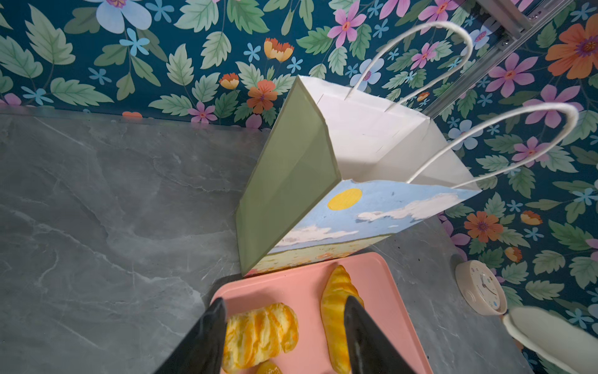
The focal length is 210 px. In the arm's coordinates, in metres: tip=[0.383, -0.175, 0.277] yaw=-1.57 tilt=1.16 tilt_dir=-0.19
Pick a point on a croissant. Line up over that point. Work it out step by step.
Croissant: at (262, 331)
Going straight down, the gripper lands at: (206, 345)
Offset right in the picture ≈ 0.061 m
Offset up in the picture ≈ 0.012 m
Picture right, in the arm's axes = (cos(yaw), sin(yaw)) = (cos(-1.57), sin(-1.57)) = (0.001, -1.000)
Picture up, in the arm's axes = (-sin(yaw), cos(yaw)) = (1.000, 0.001)
Move = offset right * picture right + offset up * picture up = 0.061 * (0.001, -1.000) + 0.012 * (1.000, 0.001) = (0.012, -0.061) m
New position = tip + move = (0.383, -0.175) + (0.012, -0.061) = (0.395, -0.236) m
Length of the move = sqrt(0.012^2 + (-0.061)^2) = 0.062 m
Already lined up (within 0.02 m)? 0.062 >= 0.02, so no
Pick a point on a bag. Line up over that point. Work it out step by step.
Bag: at (395, 184)
Going straight down, the gripper lands at: (206, 345)
Offset right in the picture ≈ 0.094 m
Offset up in the picture ≈ 0.090 m
Picture right, in the arm's axes = (cos(yaw), sin(yaw)) = (cos(-1.57), sin(-1.57)) = (0.001, -1.000)
Picture up, in the arm's axes = (-sin(yaw), cos(yaw)) = (1.000, 0.001)
Move = offset right * picture right + offset up * picture up = 0.094 * (0.001, -1.000) + 0.090 * (1.000, 0.001) = (0.090, -0.094) m
New position = tip + move = (0.383, -0.175) + (0.090, -0.094) = (0.473, -0.269) m
Length of the move = sqrt(0.090^2 + (-0.094)^2) = 0.130 m
Already lined up (within 0.02 m)? 0.130 >= 0.02, so no
